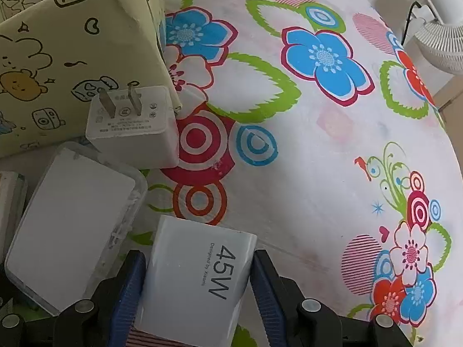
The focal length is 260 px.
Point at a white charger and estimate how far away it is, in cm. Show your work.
Pixel: (198, 272)
Edge pixels: (146, 272), (243, 295)
Size in the image = √((243 − 146)² + (295 − 272)²) = 100 px
Actual size ≈ 4.3 cm
Distance = focal length × actual size ÷ size in the image = 260 × 4.3 ÷ 100 = 11.2 cm
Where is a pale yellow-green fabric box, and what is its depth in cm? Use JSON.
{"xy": [8, 74], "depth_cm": 8.4}
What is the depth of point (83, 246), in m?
0.11
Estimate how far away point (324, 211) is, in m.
0.14
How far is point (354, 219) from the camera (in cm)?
13.7
